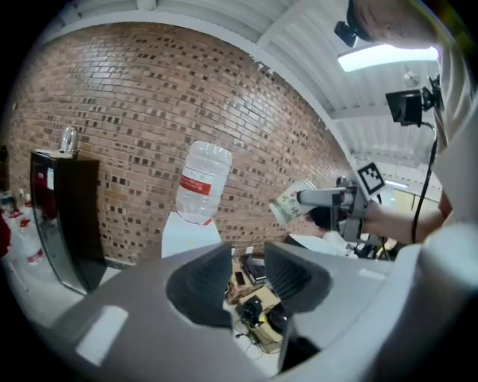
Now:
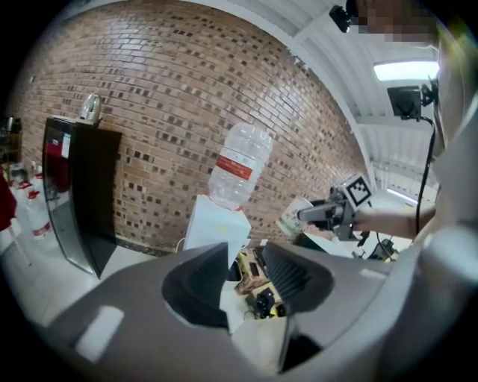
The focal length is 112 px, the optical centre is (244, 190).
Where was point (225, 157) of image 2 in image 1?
[185, 176]
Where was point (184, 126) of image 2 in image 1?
[153, 148]
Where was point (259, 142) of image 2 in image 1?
[215, 157]
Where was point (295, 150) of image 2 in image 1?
[266, 156]
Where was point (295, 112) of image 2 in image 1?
[262, 118]
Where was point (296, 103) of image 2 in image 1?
[262, 109]
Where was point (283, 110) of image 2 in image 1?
[249, 119]
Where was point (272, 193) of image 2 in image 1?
[249, 201]
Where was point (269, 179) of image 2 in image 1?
[243, 188]
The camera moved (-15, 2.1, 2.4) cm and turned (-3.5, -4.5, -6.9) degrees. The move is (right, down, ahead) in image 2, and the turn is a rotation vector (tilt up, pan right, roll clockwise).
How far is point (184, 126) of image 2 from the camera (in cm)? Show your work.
Match in image 1: (153, 148)
Lens distortion: too large to triangulate
Depth by eye ~ 65.5 cm
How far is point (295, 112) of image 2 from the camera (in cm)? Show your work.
Match in image 1: (262, 118)
Lens distortion: too large to triangulate
Depth by eye ~ 88.5 cm
